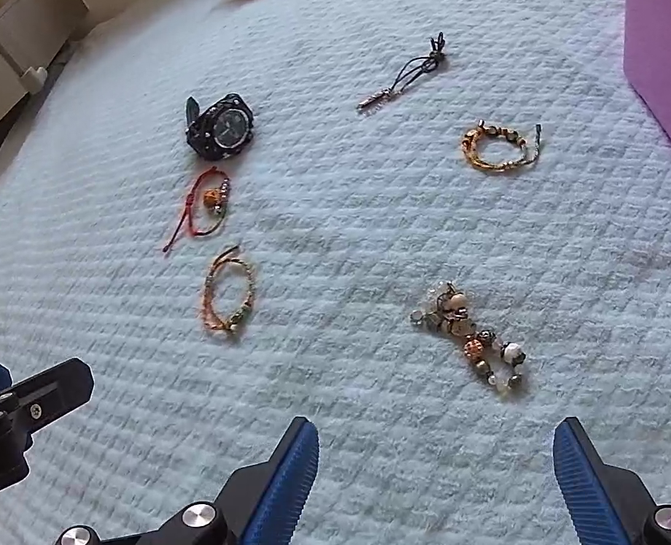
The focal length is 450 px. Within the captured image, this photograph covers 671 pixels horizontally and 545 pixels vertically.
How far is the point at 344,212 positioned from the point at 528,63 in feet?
0.748

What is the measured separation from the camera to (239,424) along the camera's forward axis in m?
0.279

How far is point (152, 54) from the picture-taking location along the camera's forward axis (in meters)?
0.668

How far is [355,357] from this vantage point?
274 millimetres

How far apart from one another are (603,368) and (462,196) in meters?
0.153

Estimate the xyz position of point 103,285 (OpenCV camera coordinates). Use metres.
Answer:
(-0.234, 0.006, 0.406)

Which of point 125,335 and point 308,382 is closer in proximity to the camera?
point 308,382

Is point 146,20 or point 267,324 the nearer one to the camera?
point 267,324

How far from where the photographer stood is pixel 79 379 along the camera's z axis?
0.534ft

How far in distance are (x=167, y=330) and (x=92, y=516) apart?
169mm

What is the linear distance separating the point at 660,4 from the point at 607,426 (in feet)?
0.944

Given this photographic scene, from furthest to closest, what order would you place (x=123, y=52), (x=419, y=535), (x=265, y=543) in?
(x=123, y=52)
(x=419, y=535)
(x=265, y=543)

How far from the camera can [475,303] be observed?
26.2 centimetres

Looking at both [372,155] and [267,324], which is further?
[372,155]

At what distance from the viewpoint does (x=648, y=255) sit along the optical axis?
23.7 cm

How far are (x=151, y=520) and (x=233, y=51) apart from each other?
0.539 meters

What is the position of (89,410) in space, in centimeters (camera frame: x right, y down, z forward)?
(-22.2, 10.9, 33.8)

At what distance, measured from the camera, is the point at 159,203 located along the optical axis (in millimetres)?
427

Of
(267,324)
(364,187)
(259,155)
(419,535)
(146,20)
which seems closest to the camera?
(419,535)

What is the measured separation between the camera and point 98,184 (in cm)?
50.3

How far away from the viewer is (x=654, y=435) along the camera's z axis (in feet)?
0.613

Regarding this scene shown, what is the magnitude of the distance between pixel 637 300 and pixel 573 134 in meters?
0.147

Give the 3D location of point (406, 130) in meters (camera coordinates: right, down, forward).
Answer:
(0.055, -0.119, 0.357)
